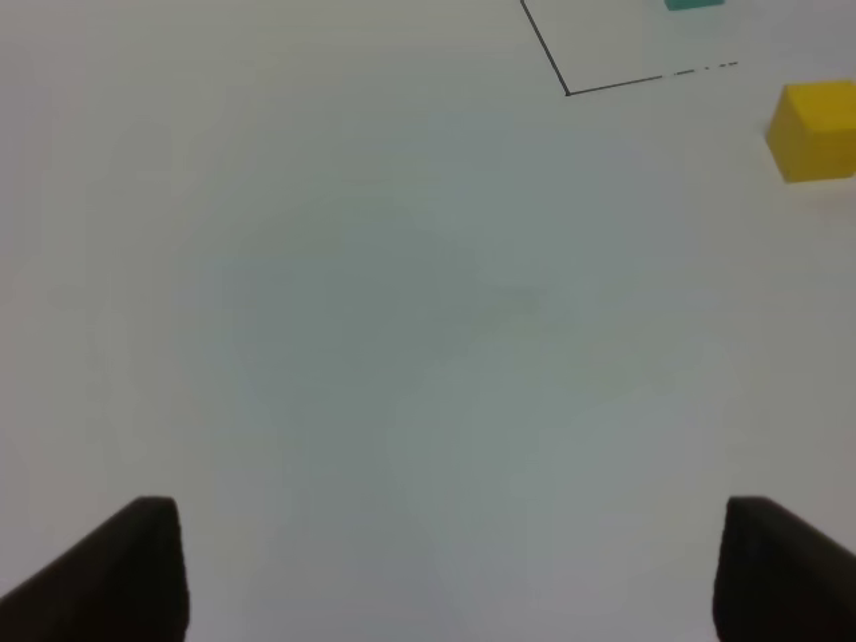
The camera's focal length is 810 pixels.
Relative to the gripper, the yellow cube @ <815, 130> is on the right.
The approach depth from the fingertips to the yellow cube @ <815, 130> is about 14 inches.
